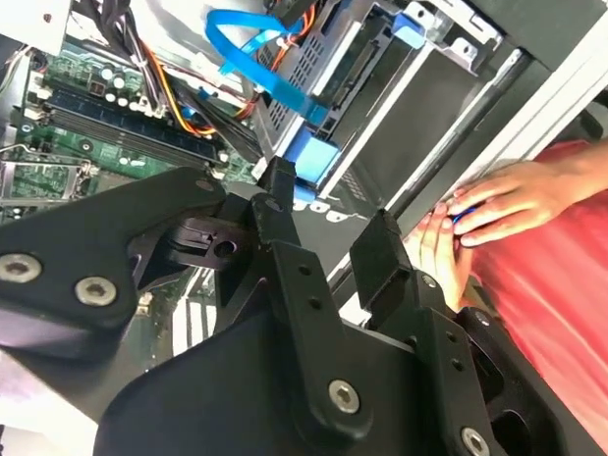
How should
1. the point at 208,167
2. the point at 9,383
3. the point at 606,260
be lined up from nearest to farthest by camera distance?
the point at 9,383
the point at 208,167
the point at 606,260

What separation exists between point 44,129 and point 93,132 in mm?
39

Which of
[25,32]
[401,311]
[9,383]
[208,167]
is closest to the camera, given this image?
[9,383]

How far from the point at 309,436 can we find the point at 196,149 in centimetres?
30.9

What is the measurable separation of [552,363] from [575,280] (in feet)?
0.500

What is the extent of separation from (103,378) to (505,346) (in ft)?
0.332

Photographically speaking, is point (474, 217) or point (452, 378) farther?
point (474, 217)

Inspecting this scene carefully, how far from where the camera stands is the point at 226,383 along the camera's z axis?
6.6cm

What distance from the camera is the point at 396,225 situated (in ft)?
0.509

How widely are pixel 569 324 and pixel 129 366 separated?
75.0 centimetres

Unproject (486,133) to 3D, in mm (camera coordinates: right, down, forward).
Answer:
(107, -55, 225)

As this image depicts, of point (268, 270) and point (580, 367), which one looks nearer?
point (268, 270)

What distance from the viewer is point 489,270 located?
0.788 metres

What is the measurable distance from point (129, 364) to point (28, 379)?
0.049 ft

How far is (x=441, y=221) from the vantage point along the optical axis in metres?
0.506

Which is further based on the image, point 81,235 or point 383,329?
point 383,329

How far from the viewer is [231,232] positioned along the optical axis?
11.1cm

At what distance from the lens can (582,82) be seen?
1.456 feet

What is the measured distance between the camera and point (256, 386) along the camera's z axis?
6.8 cm

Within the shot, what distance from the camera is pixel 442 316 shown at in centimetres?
10.5

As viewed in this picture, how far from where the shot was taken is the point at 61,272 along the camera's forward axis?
6.5 centimetres

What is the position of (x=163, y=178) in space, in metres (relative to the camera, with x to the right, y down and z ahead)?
(-0.037, -0.013, 0.102)

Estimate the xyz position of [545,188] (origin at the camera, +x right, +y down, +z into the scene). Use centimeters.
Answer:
(29.7, -4.8, 47.4)
